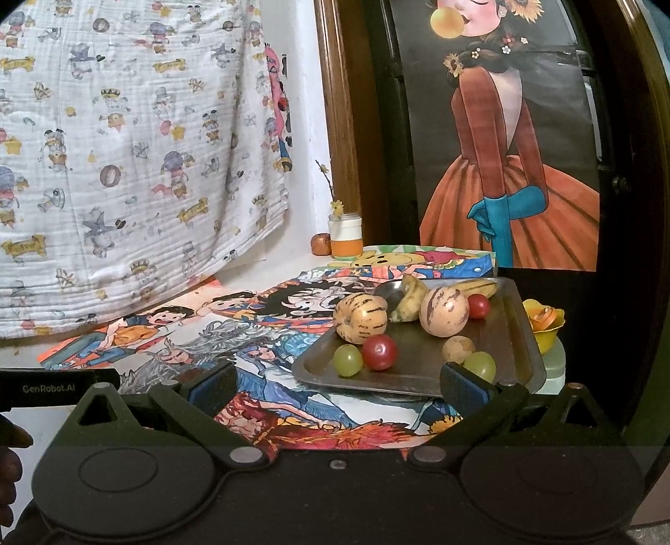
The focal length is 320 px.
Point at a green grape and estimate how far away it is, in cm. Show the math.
Pixel: (348, 359)
Edges: (334, 367), (361, 353)
Size in pixels = sqrt((361 - 334)^2 + (367 - 353)^2) = 30 px
Real size: about 2.5 cm
Depth = focal length * real size / size in pixels = 320 * 2.5 / 30 = 26.7 cm
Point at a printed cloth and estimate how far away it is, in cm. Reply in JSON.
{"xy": [126, 146], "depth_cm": 36.2}
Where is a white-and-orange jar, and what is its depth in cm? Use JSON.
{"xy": [346, 234], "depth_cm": 73.6}
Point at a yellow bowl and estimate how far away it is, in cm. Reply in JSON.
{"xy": [545, 329], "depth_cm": 63.4}
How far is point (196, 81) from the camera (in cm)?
45.1
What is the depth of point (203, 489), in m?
0.042
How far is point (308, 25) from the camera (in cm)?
69.6
